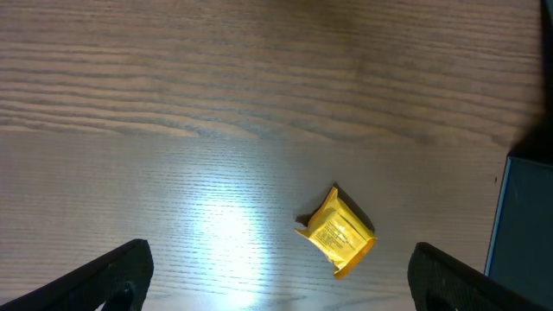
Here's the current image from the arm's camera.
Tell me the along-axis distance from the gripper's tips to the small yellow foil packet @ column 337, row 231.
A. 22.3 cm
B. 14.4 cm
B.
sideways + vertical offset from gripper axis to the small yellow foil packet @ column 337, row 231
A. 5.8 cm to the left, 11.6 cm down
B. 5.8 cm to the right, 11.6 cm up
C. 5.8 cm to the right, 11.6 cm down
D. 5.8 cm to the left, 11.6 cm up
C.
